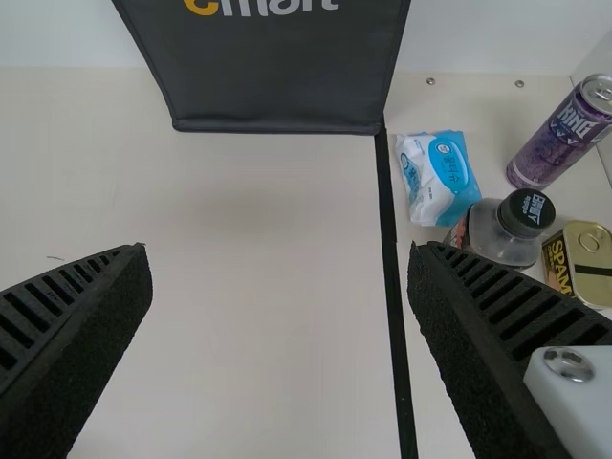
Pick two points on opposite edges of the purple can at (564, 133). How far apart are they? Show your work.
Real span ≈ 5.5 cm
Edge pixels: (548, 118), (586, 152)
Apparent span = √((586 − 548)² + (152 − 118)²) = 51 px
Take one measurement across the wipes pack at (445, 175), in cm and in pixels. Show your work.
Real span ≈ 8.0 cm
Edge pixels: (405, 184), (470, 170)
Apparent span = √((470 − 405)² + (184 − 170)²) = 66 px
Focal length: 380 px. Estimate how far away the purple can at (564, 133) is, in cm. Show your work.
Depth = focal length × real span / apparent span = 380 × 5.5 / 51 = 41.0 cm
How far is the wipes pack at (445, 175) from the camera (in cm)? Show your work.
Depth = focal length × real span / apparent span = 380 × 8.0 / 66 = 46.1 cm
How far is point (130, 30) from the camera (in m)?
0.400
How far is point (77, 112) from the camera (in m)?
0.546
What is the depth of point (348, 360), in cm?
41.0
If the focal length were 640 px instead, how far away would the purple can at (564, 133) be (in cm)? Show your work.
Depth = focal length × real span / apparent span = 640 × 5.5 / 51 = 69.0 cm
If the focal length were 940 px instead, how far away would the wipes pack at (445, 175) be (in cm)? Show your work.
Depth = focal length × real span / apparent span = 940 × 8.0 / 66 = 113.9 cm
